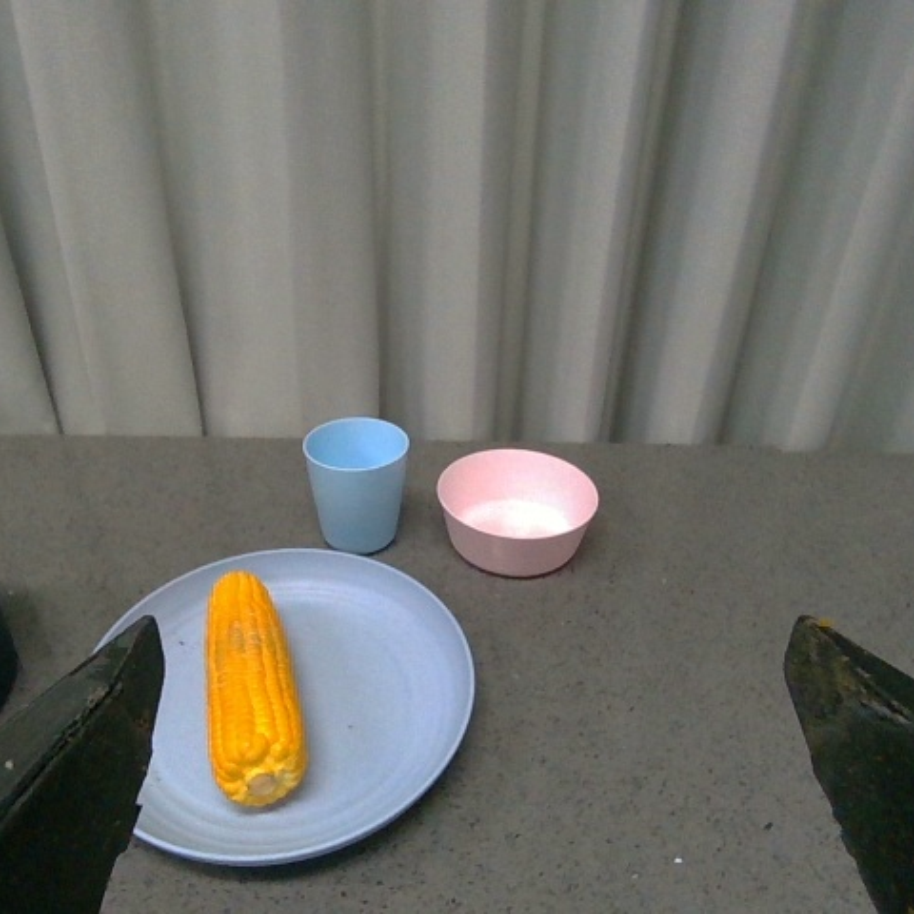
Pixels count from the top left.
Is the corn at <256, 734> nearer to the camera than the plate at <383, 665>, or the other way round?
corn

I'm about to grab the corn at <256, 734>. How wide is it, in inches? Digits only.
1.8

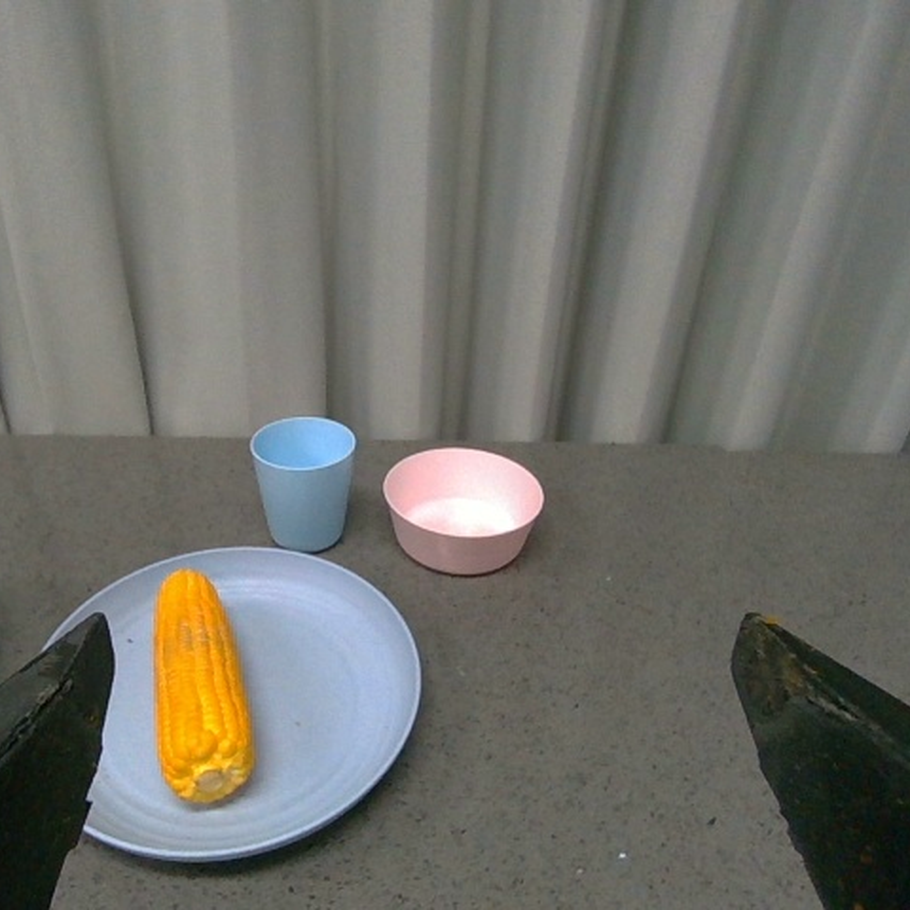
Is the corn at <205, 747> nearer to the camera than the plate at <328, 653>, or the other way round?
corn

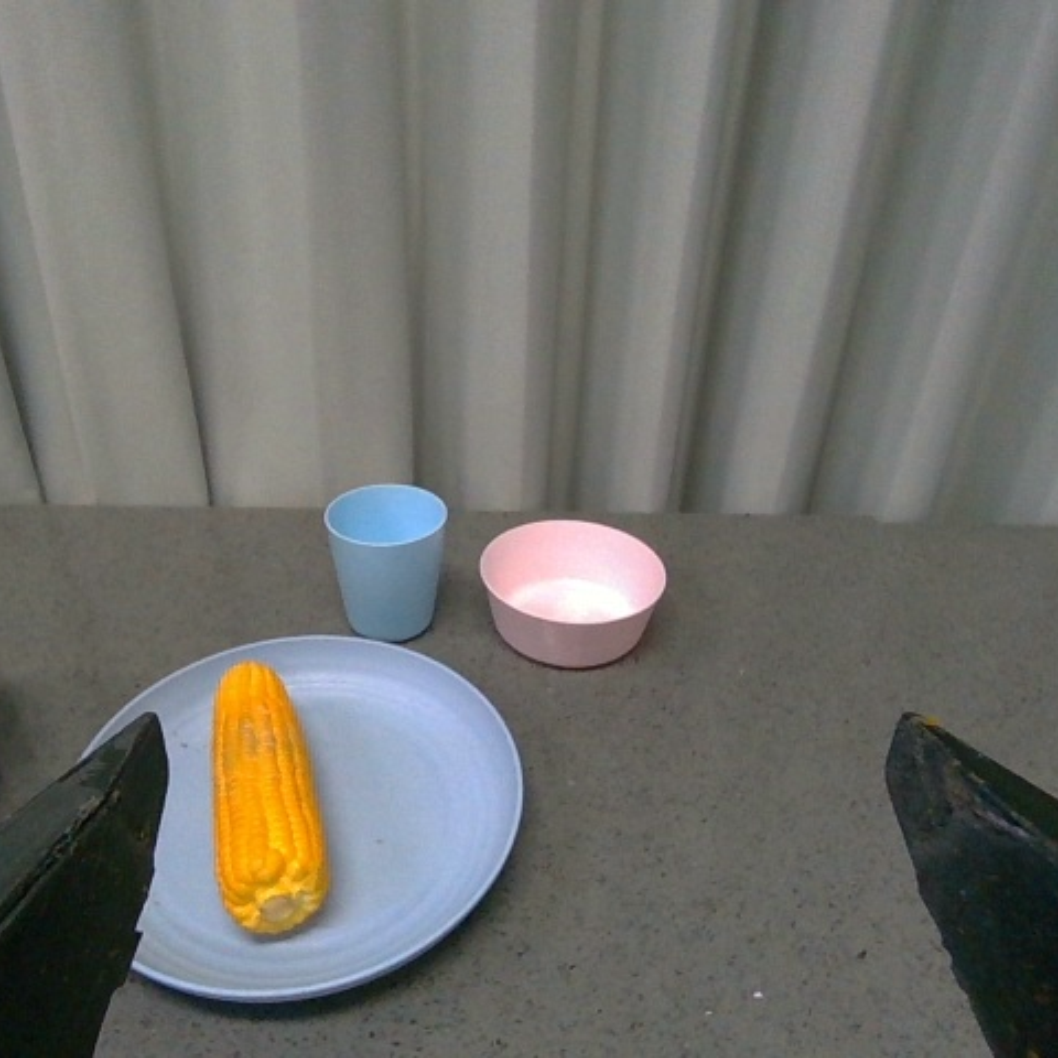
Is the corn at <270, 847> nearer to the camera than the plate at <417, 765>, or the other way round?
corn

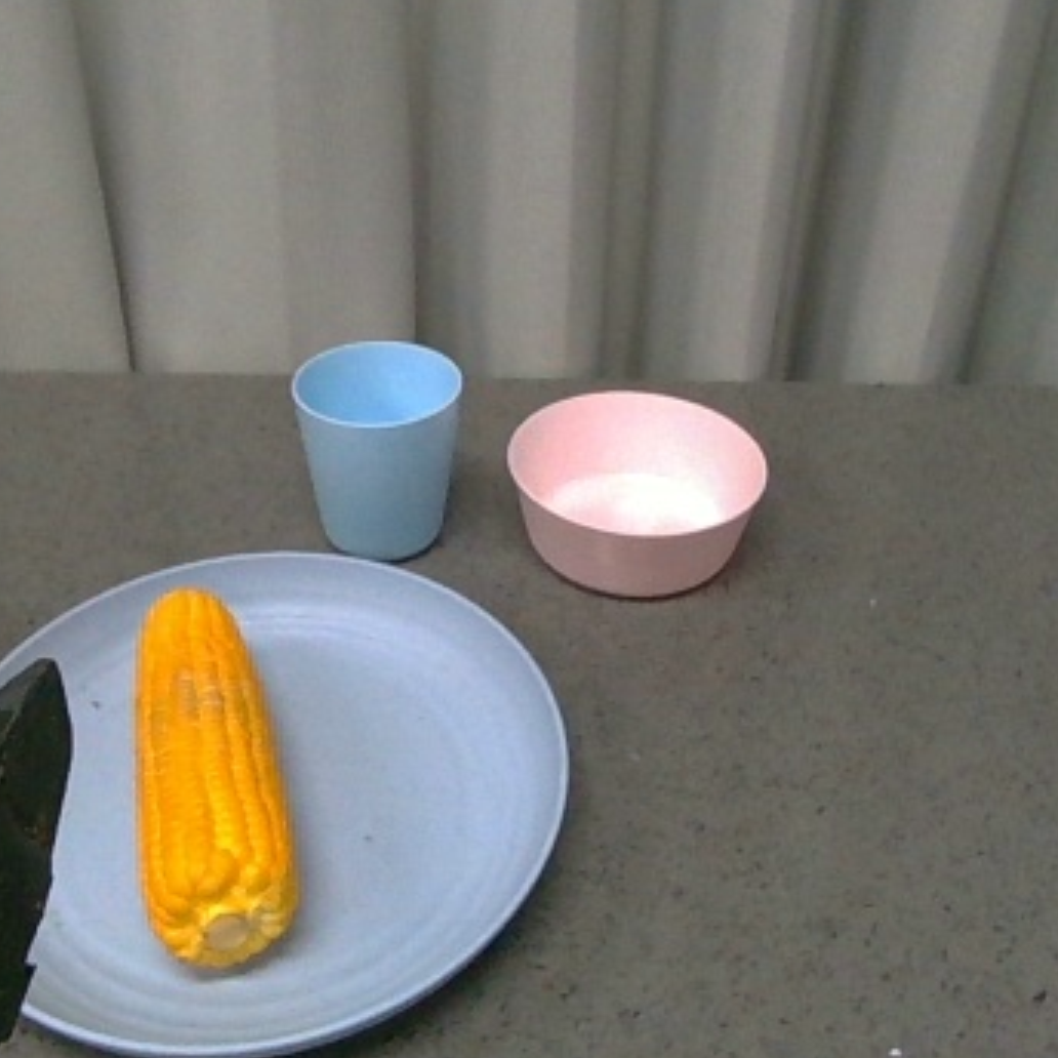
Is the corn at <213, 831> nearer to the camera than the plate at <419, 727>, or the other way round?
corn

